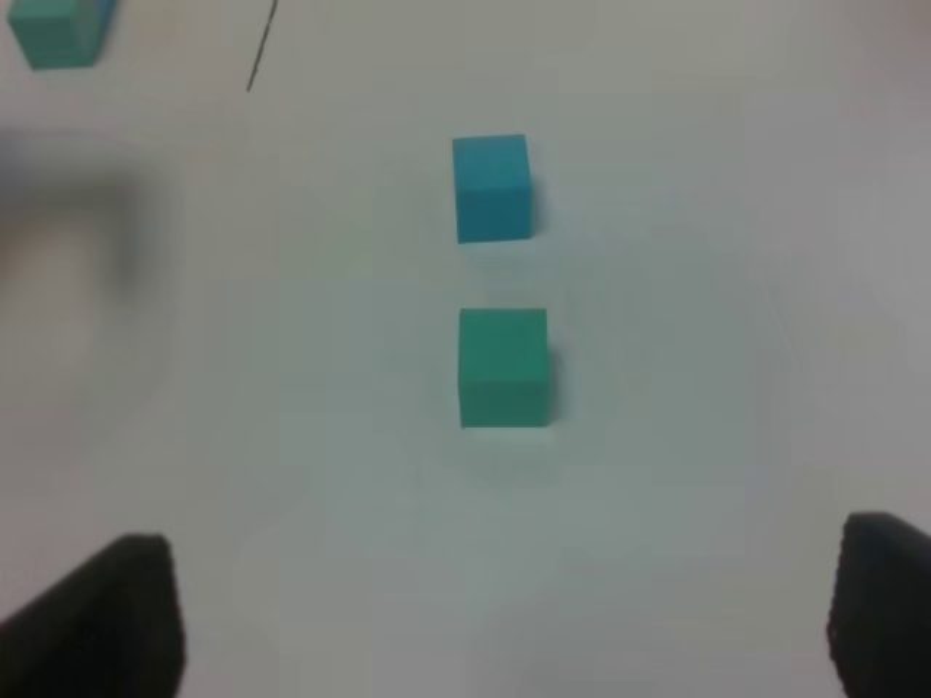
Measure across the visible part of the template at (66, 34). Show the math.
True size ≈ 5.8 cm
Edge pixels: (15, 34), (106, 34)
Size in the image = 106 - 15 = 91 px
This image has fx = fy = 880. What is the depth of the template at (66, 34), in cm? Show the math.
Depth = focal length × true size / size in the image = 880 × 5.8 / 91 = 56.1 cm
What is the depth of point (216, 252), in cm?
48.3
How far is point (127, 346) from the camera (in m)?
0.44
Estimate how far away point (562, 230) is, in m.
0.49
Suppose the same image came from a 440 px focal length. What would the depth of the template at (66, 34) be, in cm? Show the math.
Depth = focal length × true size / size in the image = 440 × 5.8 / 91 = 28.0 cm
